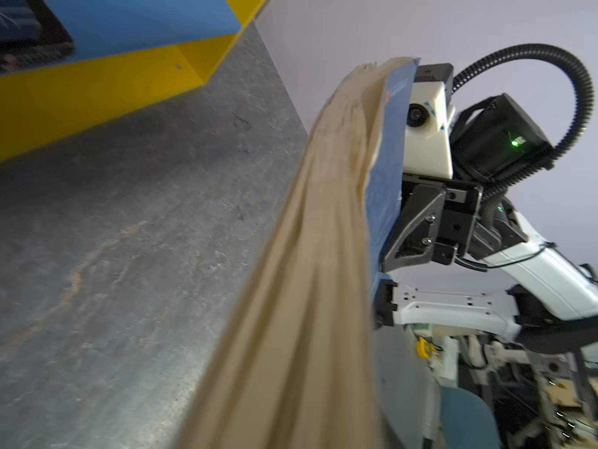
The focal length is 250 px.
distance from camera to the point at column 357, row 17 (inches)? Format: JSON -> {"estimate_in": 24.3}
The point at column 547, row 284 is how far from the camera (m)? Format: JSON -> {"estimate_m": 0.341}
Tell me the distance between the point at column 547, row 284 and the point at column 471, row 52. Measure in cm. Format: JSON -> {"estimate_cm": 48.1}
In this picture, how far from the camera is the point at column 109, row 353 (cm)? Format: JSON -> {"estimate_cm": 28.8}
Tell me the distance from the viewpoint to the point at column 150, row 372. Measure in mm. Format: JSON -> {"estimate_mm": 309}
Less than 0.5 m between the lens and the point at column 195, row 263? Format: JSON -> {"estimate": true}
